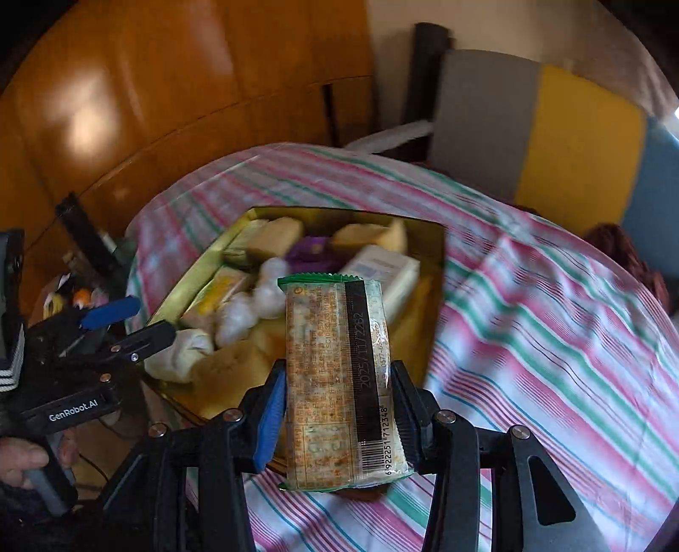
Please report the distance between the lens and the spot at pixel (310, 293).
~4.7 inches
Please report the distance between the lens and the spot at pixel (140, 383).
~9.7 inches
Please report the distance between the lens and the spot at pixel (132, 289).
~13.8 inches
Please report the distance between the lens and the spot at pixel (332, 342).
~4.3 inches
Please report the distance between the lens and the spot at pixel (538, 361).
~8.0 inches
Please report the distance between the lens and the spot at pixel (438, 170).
~33.2 inches
